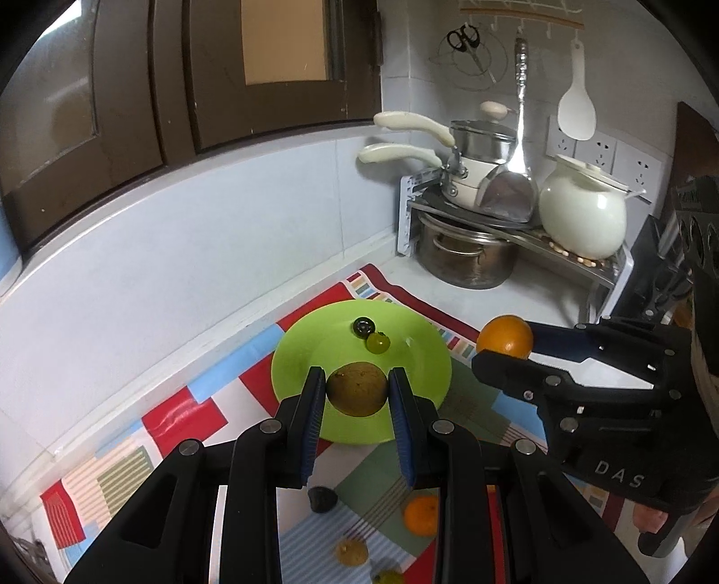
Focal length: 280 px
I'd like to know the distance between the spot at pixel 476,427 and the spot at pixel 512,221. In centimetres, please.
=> The vector from the spot at pixel 476,427 to the spot at pixel 512,221 has a length of 30.8 cm.
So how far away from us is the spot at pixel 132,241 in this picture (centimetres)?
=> Looking through the camera, the spot at pixel 132,241 is about 20.6 cm away.
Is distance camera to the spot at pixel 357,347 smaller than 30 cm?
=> No.
